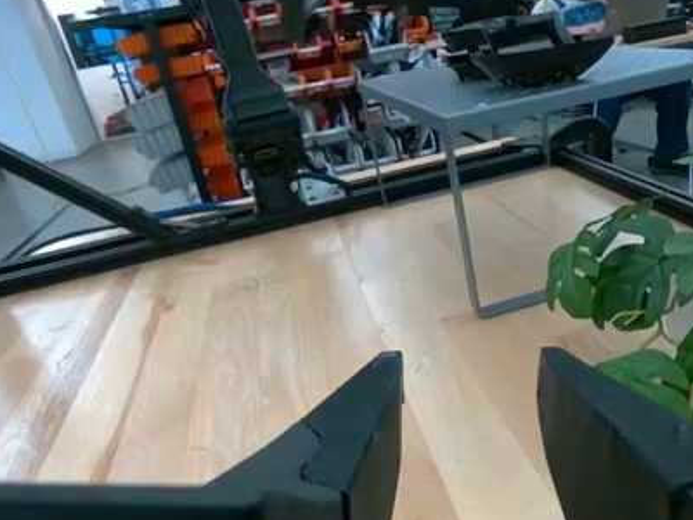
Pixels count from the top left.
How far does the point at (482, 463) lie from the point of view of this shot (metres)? Approximately 0.29m.
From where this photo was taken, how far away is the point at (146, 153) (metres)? That's 2.83m.
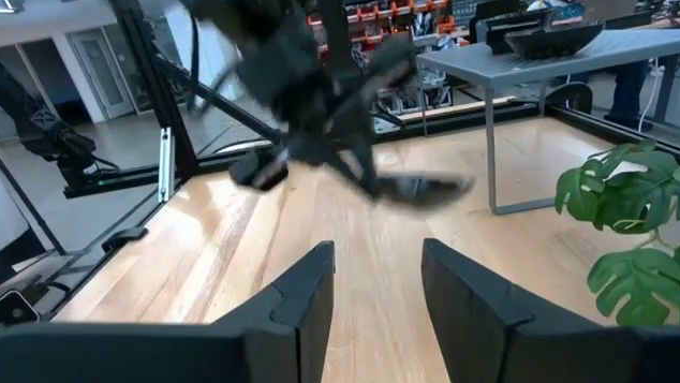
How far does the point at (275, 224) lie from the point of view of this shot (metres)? Approximately 0.46m.
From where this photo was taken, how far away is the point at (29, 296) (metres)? That's 0.36m.
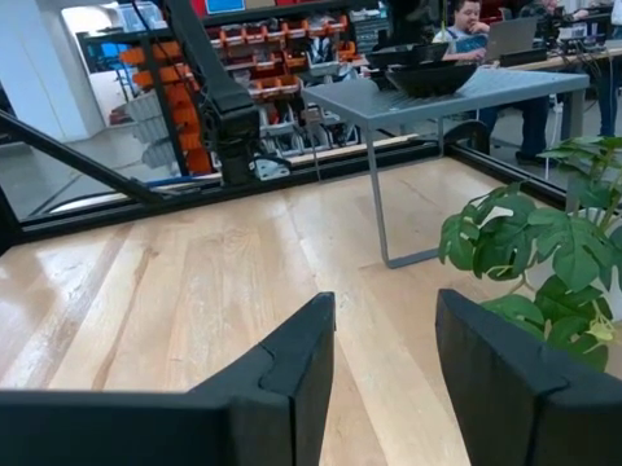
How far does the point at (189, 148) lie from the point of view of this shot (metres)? Approximately 2.77m.
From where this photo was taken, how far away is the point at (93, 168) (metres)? That's 0.64m.
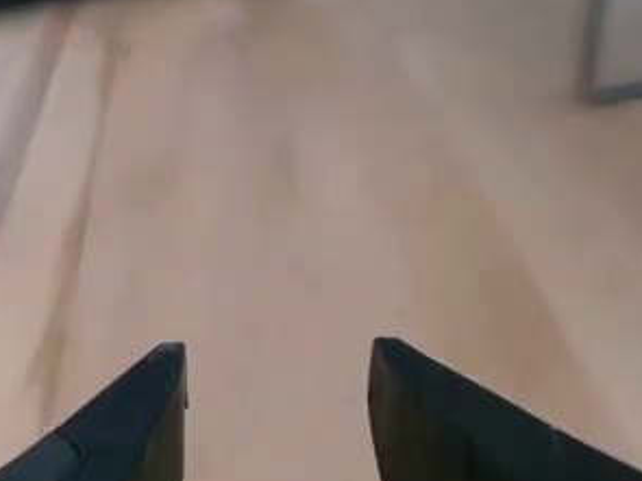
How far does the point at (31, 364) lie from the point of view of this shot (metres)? Approximately 0.26m.
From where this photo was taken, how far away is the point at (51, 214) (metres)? That's 0.34m.
